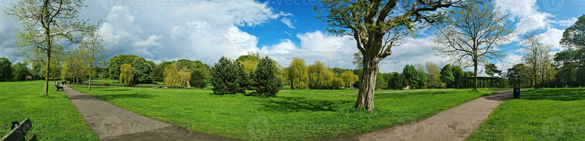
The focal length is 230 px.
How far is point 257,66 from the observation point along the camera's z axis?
74.9 ft

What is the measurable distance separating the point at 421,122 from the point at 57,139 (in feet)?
37.0

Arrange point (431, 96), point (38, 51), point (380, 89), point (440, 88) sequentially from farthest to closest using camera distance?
point (440, 88), point (380, 89), point (431, 96), point (38, 51)

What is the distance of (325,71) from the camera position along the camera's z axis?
44.7 meters

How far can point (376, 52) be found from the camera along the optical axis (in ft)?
35.1

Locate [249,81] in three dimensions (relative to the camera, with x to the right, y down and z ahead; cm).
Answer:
(-433, 112, 2312)

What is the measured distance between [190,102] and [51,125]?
9.03 meters

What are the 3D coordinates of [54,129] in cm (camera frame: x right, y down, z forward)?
(-681, 169, 657)

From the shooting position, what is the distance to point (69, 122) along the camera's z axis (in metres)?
7.48

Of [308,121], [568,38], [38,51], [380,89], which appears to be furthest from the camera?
[380,89]

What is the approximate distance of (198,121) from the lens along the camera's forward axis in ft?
29.7

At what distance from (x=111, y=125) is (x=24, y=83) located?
4803cm

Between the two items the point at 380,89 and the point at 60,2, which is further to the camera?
the point at 380,89

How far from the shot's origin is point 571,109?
916cm

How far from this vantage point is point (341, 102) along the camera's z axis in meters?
18.0

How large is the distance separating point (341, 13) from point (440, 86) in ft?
203

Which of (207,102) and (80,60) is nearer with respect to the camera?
(207,102)

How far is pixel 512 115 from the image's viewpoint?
8.63m

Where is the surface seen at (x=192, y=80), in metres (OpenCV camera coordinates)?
(-17.76, 1.82, 40.78)

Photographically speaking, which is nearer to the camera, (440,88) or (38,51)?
(38,51)

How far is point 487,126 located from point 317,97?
58.4 ft

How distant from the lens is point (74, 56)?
28.9 metres

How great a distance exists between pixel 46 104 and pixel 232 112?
8173 mm
